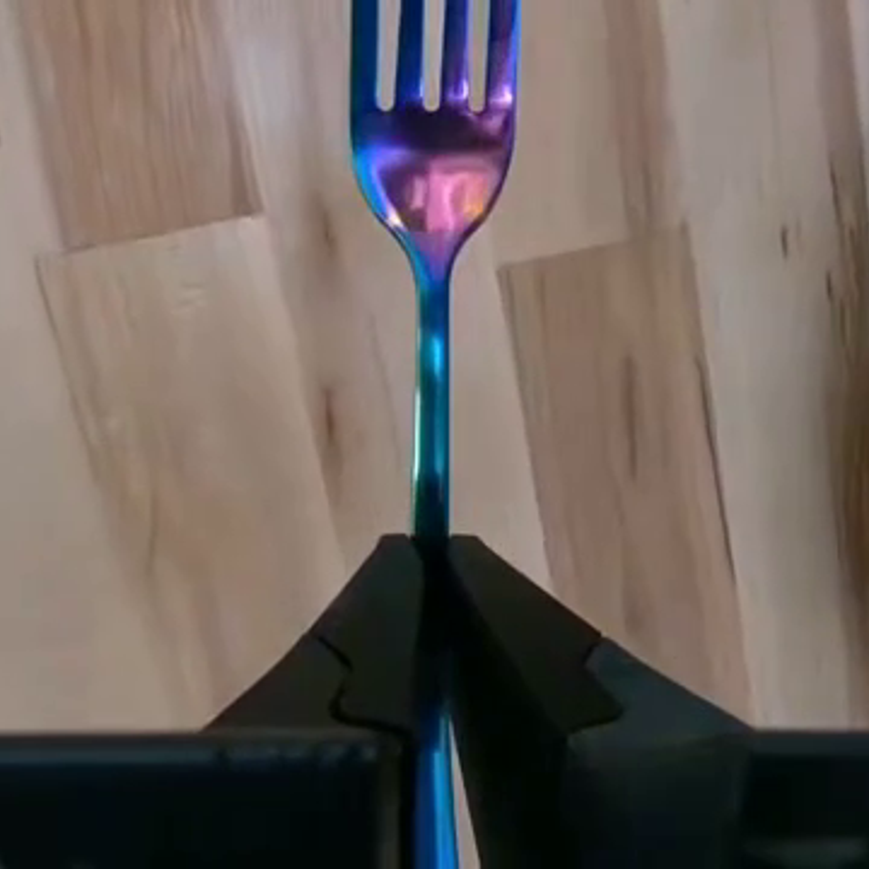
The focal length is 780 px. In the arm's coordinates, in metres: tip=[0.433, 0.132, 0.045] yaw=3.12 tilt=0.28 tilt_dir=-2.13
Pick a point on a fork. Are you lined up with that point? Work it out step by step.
Fork: pixel (435, 167)
Spot straight below the gripper: (381, 501)
Error right in the picture ≈ -0.001 m
Error up in the picture ≈ 0.056 m
Picture right, in the arm's axes = (cos(yaw), sin(yaw)) = (cos(3.12), sin(3.12)) = (-1.000, 0.022)
Picture up, in the arm's axes = (-sin(yaw), cos(yaw)) = (-0.022, -1.000)
Move = error right · picture right + error up · picture up = -0.001 · (-1.000, 0.022) + 0.056 · (-0.022, -1.000) = (0.000, -0.056) m
Goal = tip + move = (0.433, 0.132) + (0.000, -0.056) = (0.433, 0.076) m
Distance to move = √(0.000² + (-0.056)²) = 0.056 m
Lined up (within 0.02 m)? 0.056 ≥ 0.02, so no
